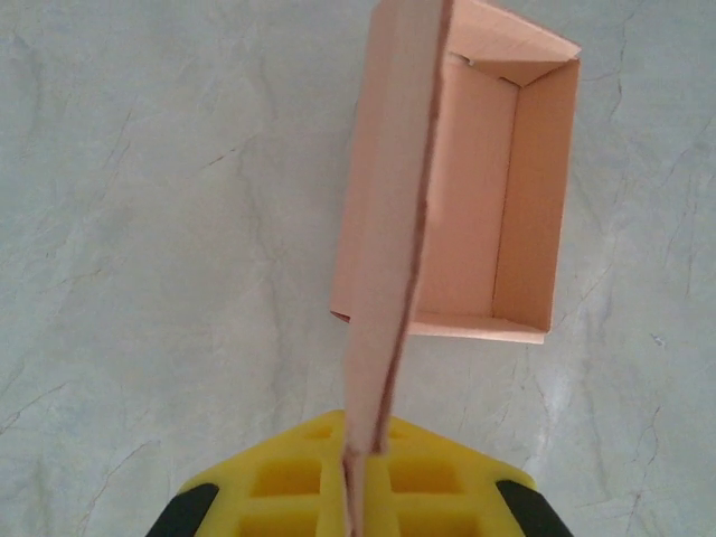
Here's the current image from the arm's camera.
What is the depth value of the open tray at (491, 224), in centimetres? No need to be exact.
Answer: 25 centimetres
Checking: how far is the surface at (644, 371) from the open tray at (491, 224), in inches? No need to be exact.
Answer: 5 inches
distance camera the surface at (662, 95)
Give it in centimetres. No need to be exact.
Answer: 28 centimetres
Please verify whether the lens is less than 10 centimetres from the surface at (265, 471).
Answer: yes
